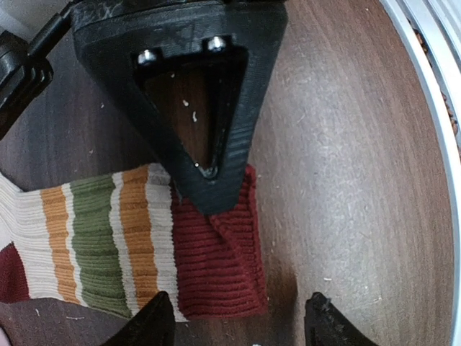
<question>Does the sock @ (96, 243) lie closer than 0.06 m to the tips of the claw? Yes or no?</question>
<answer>no</answer>
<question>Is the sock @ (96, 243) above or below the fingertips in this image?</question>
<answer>above</answer>
